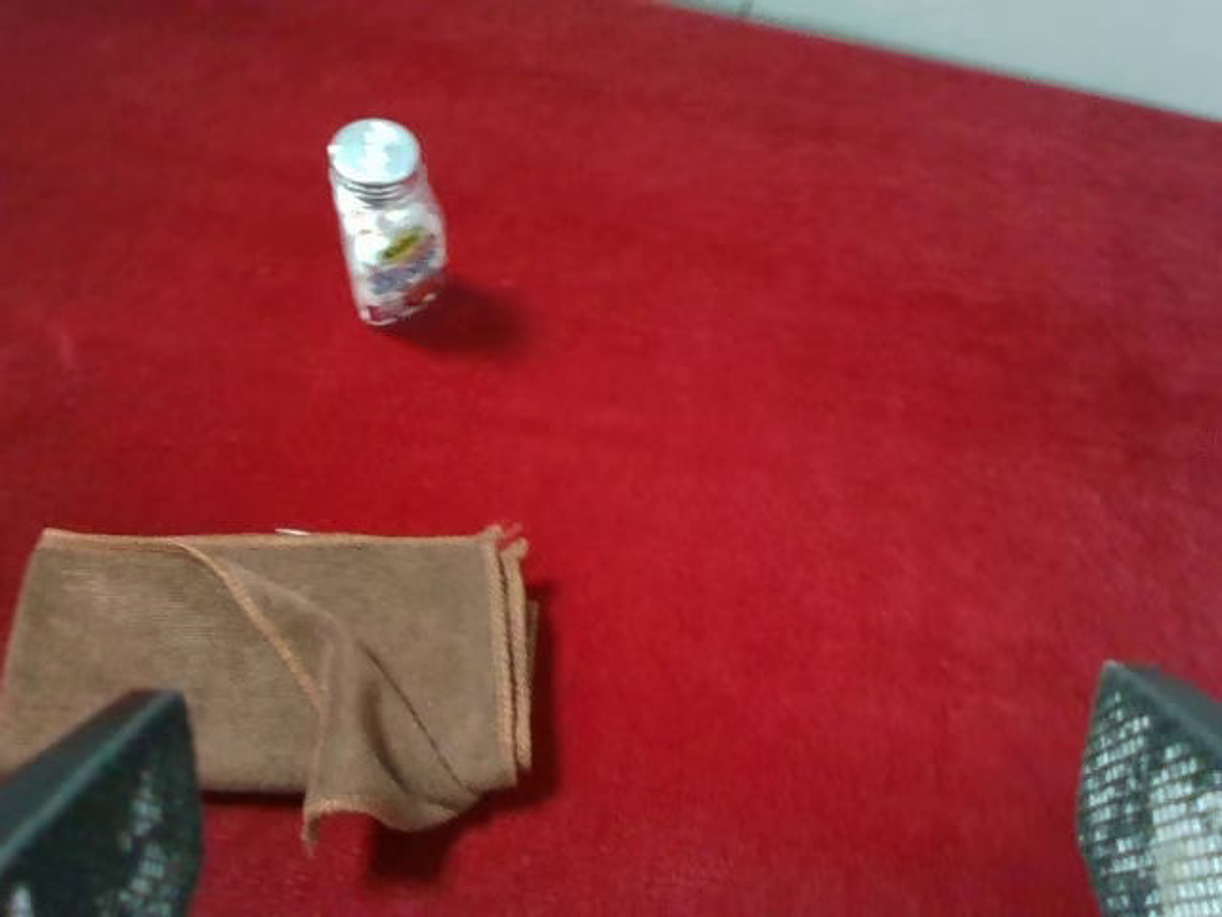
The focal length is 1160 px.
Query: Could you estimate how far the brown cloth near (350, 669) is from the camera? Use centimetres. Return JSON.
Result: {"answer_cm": 38.5}
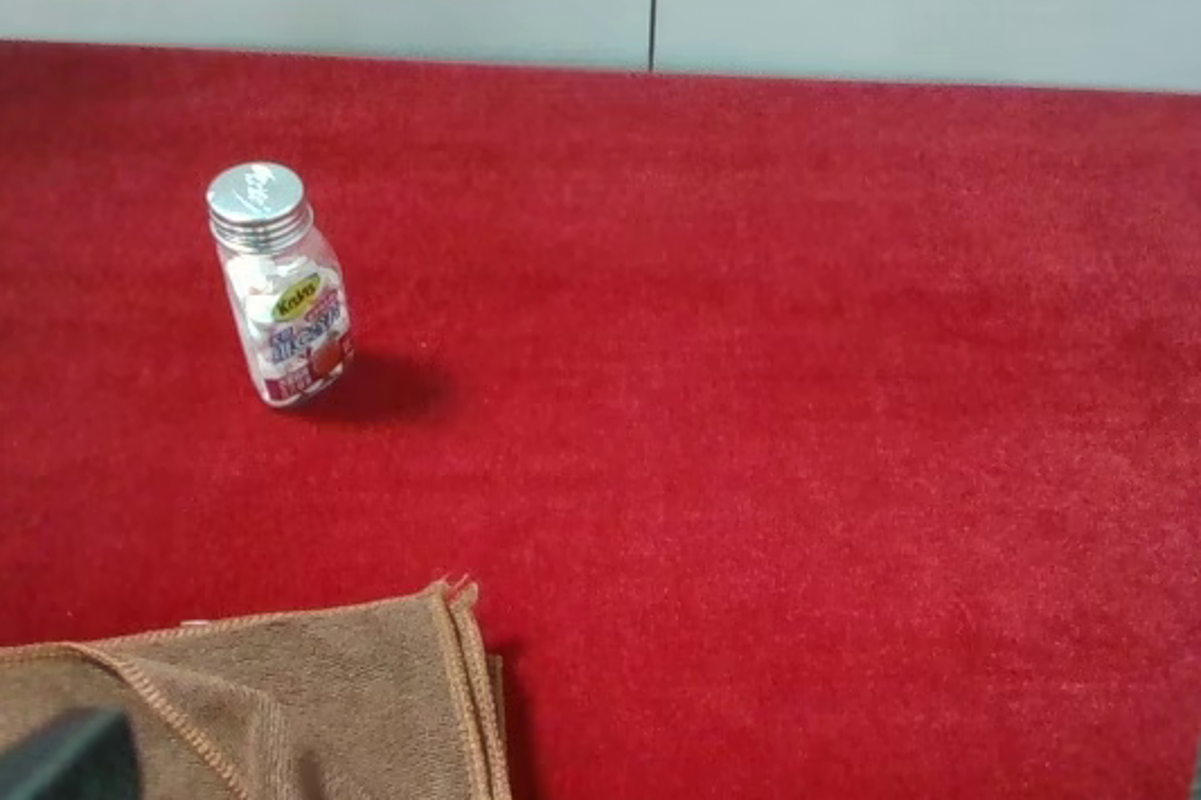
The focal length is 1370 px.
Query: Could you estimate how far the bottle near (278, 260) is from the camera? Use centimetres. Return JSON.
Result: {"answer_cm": 46.5}
